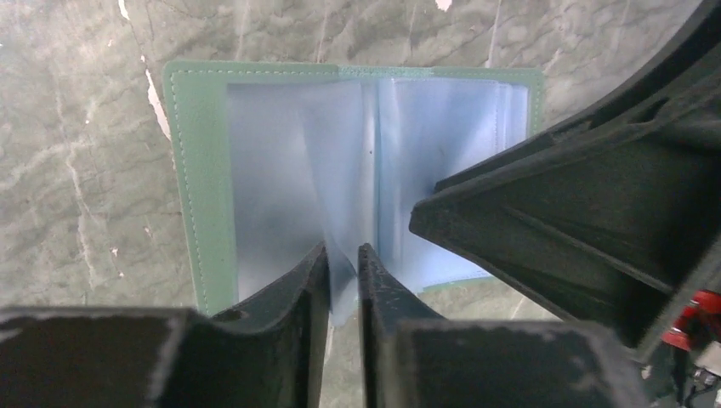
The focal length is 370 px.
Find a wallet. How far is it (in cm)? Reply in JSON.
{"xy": [316, 144], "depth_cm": 14.7}
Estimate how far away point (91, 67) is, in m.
0.118
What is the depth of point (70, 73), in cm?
11.7
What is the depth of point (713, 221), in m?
0.088
